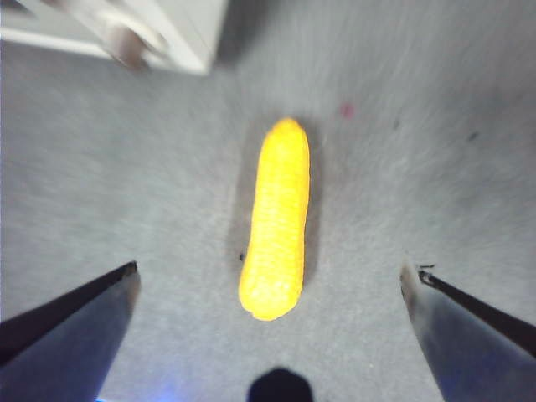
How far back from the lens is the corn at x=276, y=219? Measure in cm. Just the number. 25.0
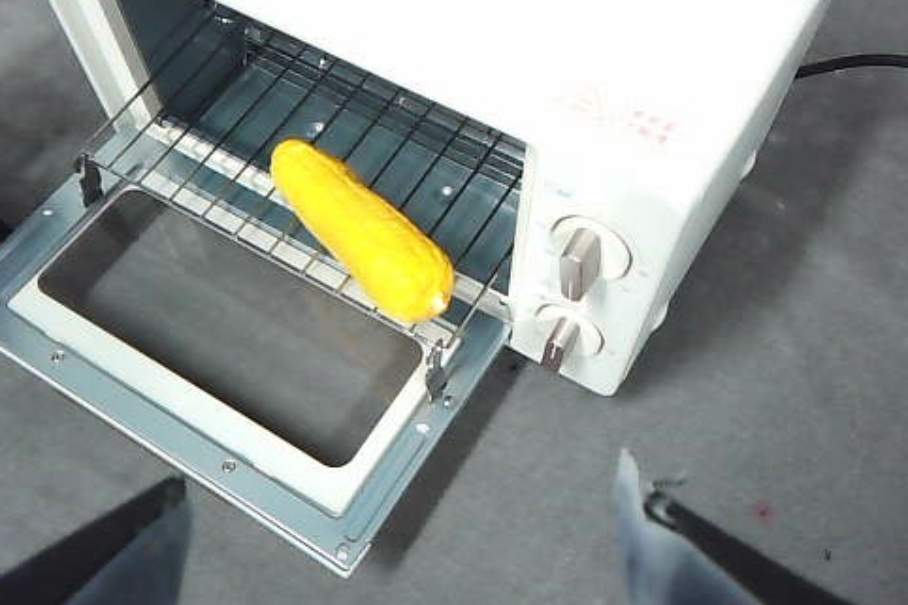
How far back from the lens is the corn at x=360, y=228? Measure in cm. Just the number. 42.6
